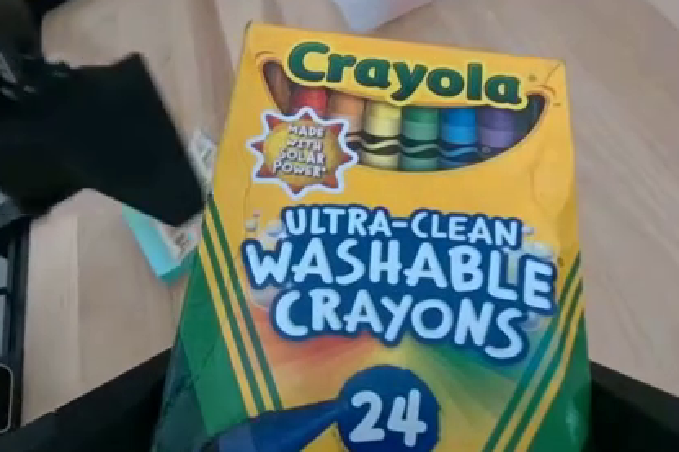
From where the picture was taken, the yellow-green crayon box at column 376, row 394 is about 8.3 cm away.
